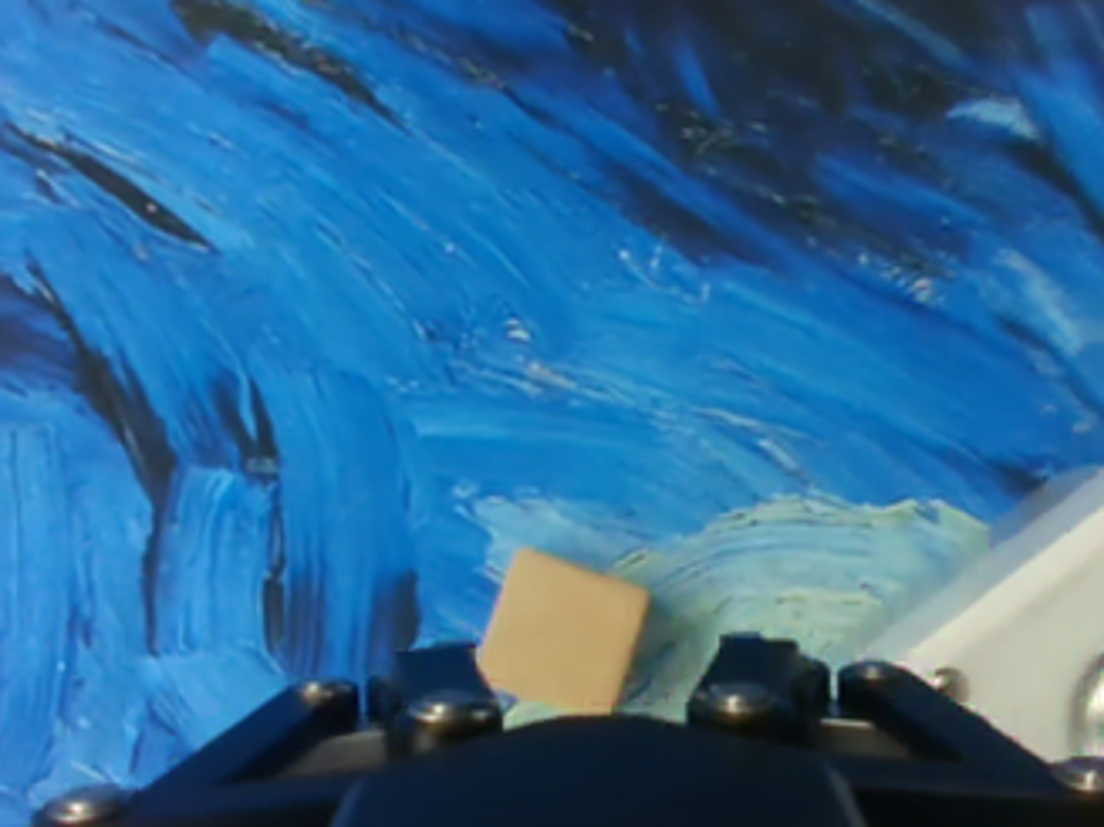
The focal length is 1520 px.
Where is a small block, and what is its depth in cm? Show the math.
Position in the image: (555, 656)
Opposite edges: (494, 613), (628, 658)
Apparent span = √((628 - 494)² + (658 - 613)²) = 141 px
Actual span ≈ 2.9 cm
Depth = focal length · actual span / apparent span = 1520 · 2.9 / 141 = 31.3 cm
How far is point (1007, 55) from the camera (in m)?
0.366
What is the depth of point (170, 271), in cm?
35.7
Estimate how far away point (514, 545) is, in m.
0.346
